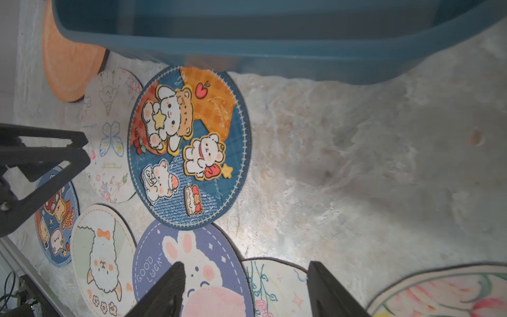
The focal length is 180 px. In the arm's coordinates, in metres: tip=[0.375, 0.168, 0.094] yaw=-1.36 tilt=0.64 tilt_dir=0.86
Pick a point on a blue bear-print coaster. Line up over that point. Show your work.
Blue bear-print coaster: at (189, 126)
Going straight down, the gripper lands at: (281, 227)
Error right in the picture ≈ -0.109 m
Error up in the picture ≈ 0.098 m
Picture right, in the arm's axes = (cos(yaw), sin(yaw)) = (cos(-1.36), sin(-1.36)) = (0.209, -0.978)
Picture up, in the arm's axes = (-sin(yaw), cos(yaw)) = (0.978, 0.209)
Move = error right × picture right + error up × picture up = -0.109 × (0.209, -0.978) + 0.098 × (0.978, 0.209) = (0.073, 0.127) m
New position = tip + move = (0.375, 0.168) + (0.073, 0.127) = (0.448, 0.295) m
Length of the move = √(0.073² + 0.127²) = 0.146 m
Lined up already (within 0.02 m)? 0.146 ≥ 0.02, so no
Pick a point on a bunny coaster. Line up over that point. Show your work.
Bunny coaster: at (113, 89)
Going straight down, the gripper lands at: (281, 227)
Error right in the picture ≈ -0.252 m
Error up in the picture ≈ 0.162 m
Picture right, in the arm's axes = (cos(yaw), sin(yaw)) = (cos(-1.36), sin(-1.36)) = (0.209, -0.978)
Picture up, in the arm's axes = (-sin(yaw), cos(yaw)) = (0.978, 0.209)
Move = error right × picture right + error up × picture up = -0.252 × (0.209, -0.978) + 0.162 × (0.978, 0.209) = (0.106, 0.280) m
New position = tip + move = (0.375, 0.168) + (0.106, 0.280) = (0.481, 0.448) m
Length of the move = √(0.106² + 0.280²) = 0.299 m
Lined up already (within 0.02 m)? 0.299 ≥ 0.02, so no
